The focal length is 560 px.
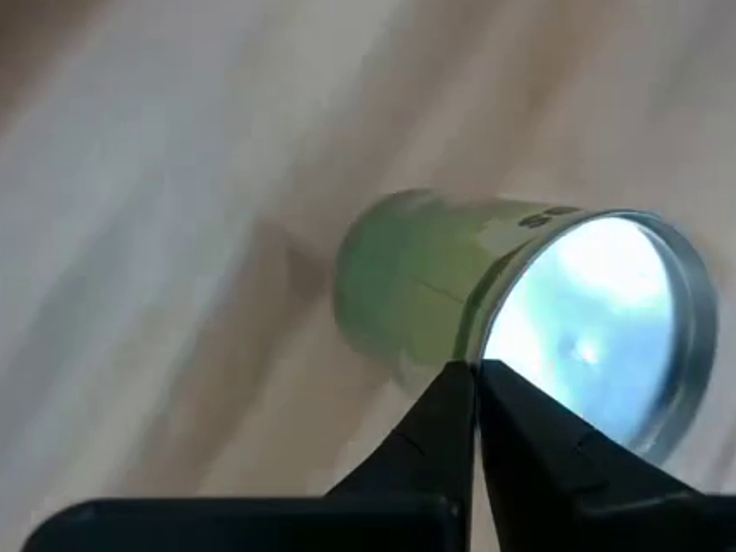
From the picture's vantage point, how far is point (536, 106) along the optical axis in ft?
0.824

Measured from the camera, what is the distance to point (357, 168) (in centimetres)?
23.7

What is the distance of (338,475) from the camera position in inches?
9.23

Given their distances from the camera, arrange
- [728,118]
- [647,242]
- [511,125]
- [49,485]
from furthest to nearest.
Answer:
[728,118] > [511,125] > [49,485] > [647,242]

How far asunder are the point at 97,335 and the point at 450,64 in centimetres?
18.1

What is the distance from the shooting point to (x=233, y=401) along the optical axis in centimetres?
22.7

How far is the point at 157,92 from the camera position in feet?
0.733

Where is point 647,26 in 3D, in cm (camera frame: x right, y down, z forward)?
(13.6, -12.2, 26.2)

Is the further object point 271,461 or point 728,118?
point 728,118

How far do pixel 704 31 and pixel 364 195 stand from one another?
0.195m

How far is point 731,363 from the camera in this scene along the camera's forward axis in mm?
269

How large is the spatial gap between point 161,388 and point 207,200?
0.075 m

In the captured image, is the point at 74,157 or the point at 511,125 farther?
the point at 511,125

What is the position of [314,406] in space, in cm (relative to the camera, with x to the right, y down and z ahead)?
(-2.1, 5.4, 23.3)

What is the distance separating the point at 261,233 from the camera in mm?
230

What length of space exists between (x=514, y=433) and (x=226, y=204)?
0.176m

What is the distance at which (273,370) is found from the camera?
230 millimetres

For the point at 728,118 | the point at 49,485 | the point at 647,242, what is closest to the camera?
the point at 647,242

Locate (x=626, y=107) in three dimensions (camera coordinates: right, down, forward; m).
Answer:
(0.125, -0.081, 0.259)

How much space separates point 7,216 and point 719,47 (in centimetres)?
32.8

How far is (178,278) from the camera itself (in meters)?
0.224

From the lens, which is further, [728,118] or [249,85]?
[728,118]

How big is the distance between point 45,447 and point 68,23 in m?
0.157
